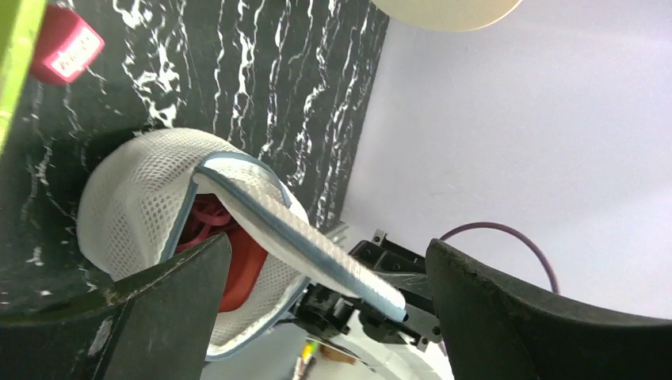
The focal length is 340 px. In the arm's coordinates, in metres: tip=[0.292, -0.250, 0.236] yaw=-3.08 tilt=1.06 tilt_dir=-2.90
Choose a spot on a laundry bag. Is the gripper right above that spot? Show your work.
Laundry bag: at (176, 164)
Going straight down, the gripper lands at: (53, 118)
Gap right in the image ≈ 0.019 m
Gap up in the image ≈ -0.018 m
Image right, in the arm's axes = (cos(yaw), sin(yaw)) = (cos(-3.08), sin(-3.08)) = (-0.998, -0.062)
Image up, in the arm's axes = (-sin(yaw), cos(yaw)) = (0.062, -0.998)
Move = gap right × image right + gap up × image up = 0.019 × (-0.998, -0.062) + (-0.018) × (0.062, -0.998) = (-0.020, 0.017) m
New position = tip + move = (0.292, -0.250) + (-0.020, 0.017) = (0.272, -0.233) m
Distance to move = √((-0.020)² + 0.017²) = 0.026 m
Lined up (within 0.02 m)? 0.026 ≥ 0.02, so no
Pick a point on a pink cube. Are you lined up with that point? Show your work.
Pink cube: at (68, 47)
Going straight down, the gripper lands at: (53, 118)
Gap right in the image ≈ 0.007 m
Gap up in the image ≈ 0.054 m
Image right, in the arm's axes = (cos(yaw), sin(yaw)) = (cos(-3.08), sin(-3.08)) = (-0.998, -0.062)
Image up, in the arm's axes = (-sin(yaw), cos(yaw)) = (0.062, -0.998)
Move = gap right × image right + gap up × image up = 0.007 × (-0.998, -0.062) + 0.054 × (0.062, -0.998) = (-0.004, -0.054) m
New position = tip + move = (0.292, -0.250) + (-0.004, -0.054) = (0.288, -0.304) m
Distance to move = √((-0.004)² + (-0.054)²) = 0.054 m
Lined up (within 0.02 m)? 0.054 ≥ 0.02, so no
